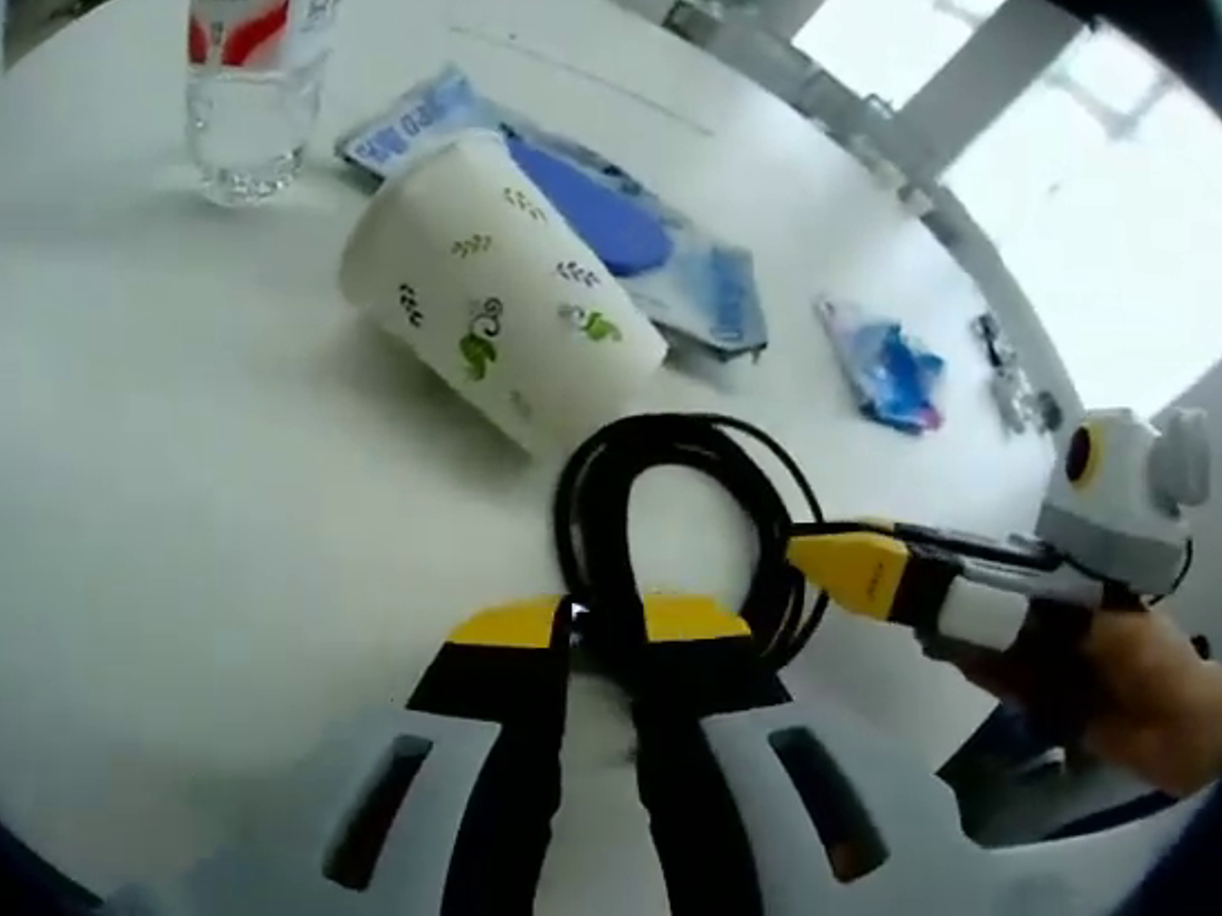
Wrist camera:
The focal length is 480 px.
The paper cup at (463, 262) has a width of 0.052 metres.
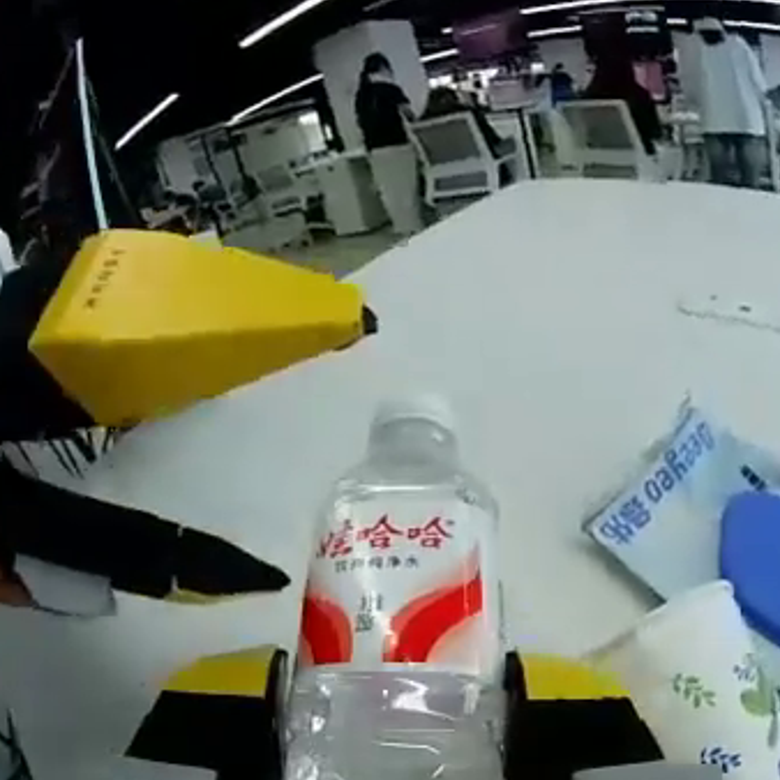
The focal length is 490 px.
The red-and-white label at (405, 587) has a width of 0.042 metres.
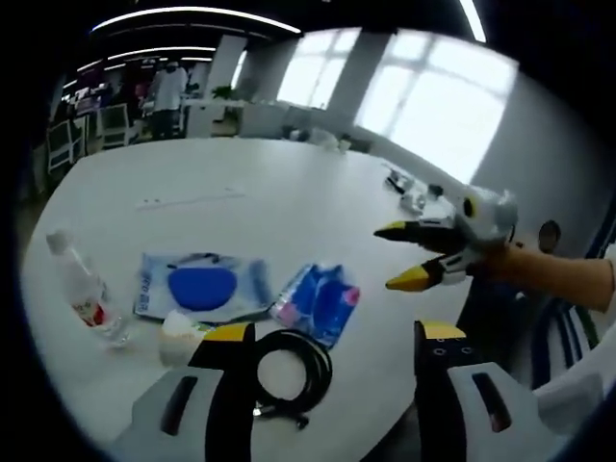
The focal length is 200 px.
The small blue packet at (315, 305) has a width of 0.112 metres.
